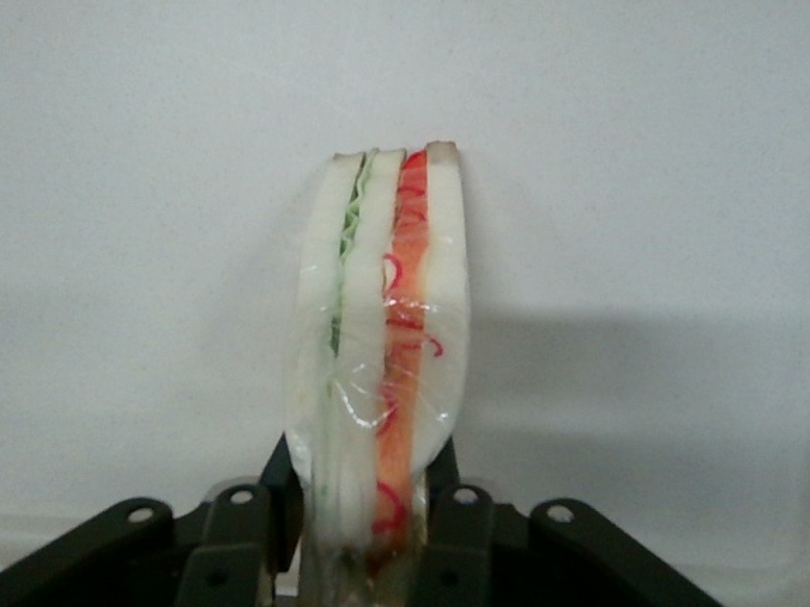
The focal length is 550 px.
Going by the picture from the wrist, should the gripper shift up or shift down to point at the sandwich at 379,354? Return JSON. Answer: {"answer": "up"}
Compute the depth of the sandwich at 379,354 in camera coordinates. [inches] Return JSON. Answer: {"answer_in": 5.6}
